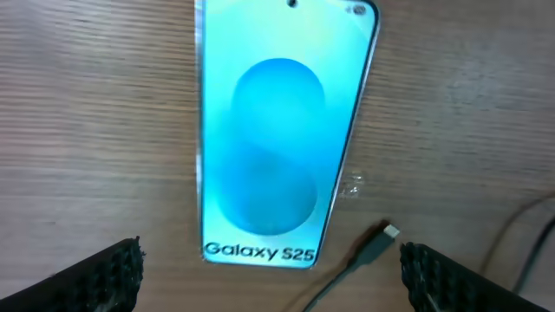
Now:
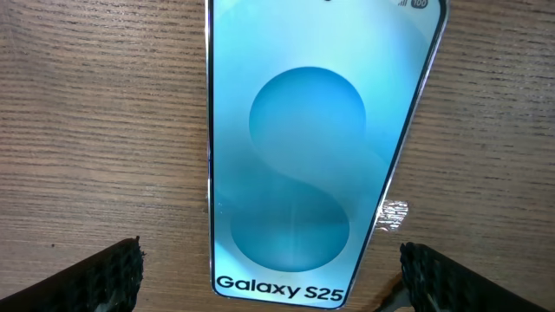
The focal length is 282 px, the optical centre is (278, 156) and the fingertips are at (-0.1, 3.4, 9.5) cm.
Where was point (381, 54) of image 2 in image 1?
[333, 48]
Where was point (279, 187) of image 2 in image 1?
[259, 160]
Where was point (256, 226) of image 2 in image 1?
[239, 193]
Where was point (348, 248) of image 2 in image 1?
[316, 211]
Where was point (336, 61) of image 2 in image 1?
[301, 53]
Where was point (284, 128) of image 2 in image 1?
[261, 107]
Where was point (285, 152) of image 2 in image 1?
[262, 128]
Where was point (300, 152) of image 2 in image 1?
[274, 127]
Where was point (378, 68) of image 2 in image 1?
[331, 59]
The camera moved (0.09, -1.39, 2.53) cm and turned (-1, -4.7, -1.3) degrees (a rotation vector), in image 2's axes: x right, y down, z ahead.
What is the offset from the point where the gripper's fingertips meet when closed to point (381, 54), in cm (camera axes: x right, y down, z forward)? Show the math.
Same point in image 1: (333, 48)
Lens distortion: small
Without the rotation = (333, 48) rotated by (1, 4.7, 1.3) degrees = (361, 42)
Parallax in x = 361 − 381 = -20 px
Pixels from centre = 361 − 278 = 83 px
Depth = (focal length × move right − pixels from centre × move ahead) ÷ parallax = (282 × 0.09 − 83 × 2.53) ÷ (-20) = (25.38 − 209.99) ÷ (-20) = -184.61 ÷ (-20) = 9.2 cm
Right of the camera = (x − centre x) × depth ÷ focal length = (381 − 278) × 9.2 ÷ 282 = 3.4 cm
Down from the camera = (y − centre y) × depth ÷ focal length = (54 − 156) × 9.2 ÷ 282 = -3.3 cm
Offset = (right, down, depth) − fingertips = (3.4, -3.3, 9.2) − (-0.1, 3.4, 9.5) = (3.5, -6.7, -0.3) cm
Between the fingers? no
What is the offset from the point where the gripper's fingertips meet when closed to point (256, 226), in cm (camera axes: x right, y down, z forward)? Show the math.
Same point in image 1: (239, 193)
Lens distortion: small
Without the rotation = (239, 193) rotated by (1, 4.7, 1.3) degrees = (262, 187)
Parallax in y = 187 − 226 = -39 px
Pixels from centre = 187 − 156 = 31 px
Depth = (focal length × move down − pixels from centre × move ahead) ÷ parallax = (282 × (-1.39) − 31 × 2.53) ÷ (-39) = (-391.98 − 78.43) ÷ (-39) = -470.41 ÷ (-39) = 12.1 cm
Right of the camera = (x − centre x) × depth ÷ focal length = (256 − 278) × 12.1 ÷ 282 = -0.9 cm
Down from the camera = (y − centre y) × depth ÷ focal length = (226 − 156) × 12.1 ÷ 282 = 3.0 cm
Offset = (right, down, depth) − fingertips = (-0.9, 3.0, 12.1) − (-0.1, 3.4, 9.5) = (-0.8, -0.4, 2.6) cm
Between the fingers? no
